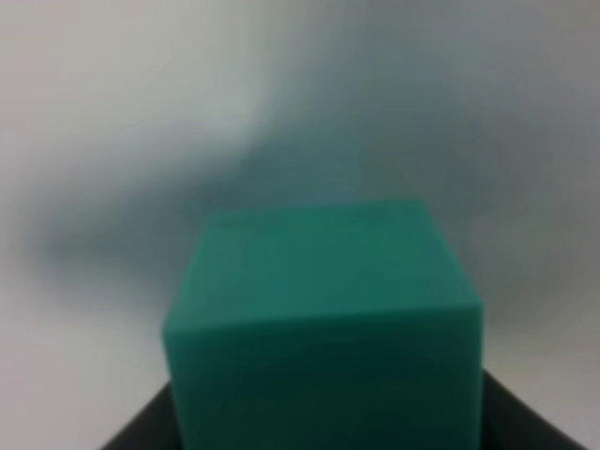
### how far away is the point at (x=327, y=141) from the camera in this shot
In cm, please.
13 centimetres

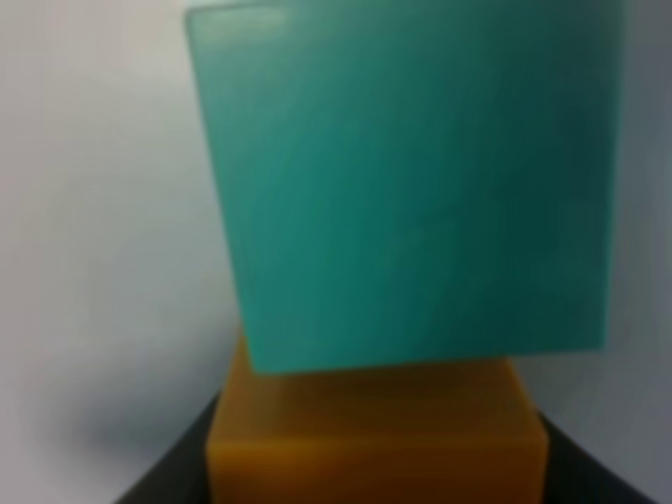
### how far away is the point at (x=552, y=172) from the camera in this shot
In cm, please.
7 centimetres

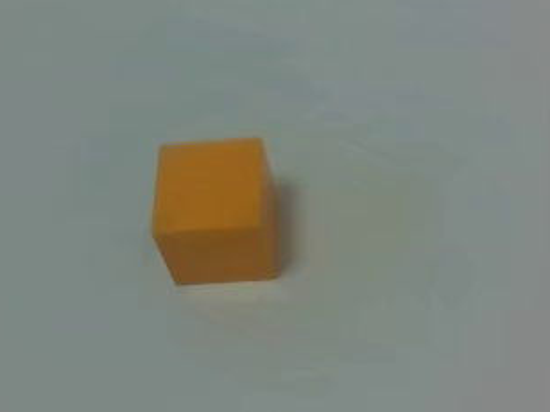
### how far away is the point at (x=443, y=337) from the camera in this shot
In cm, please.
39 centimetres

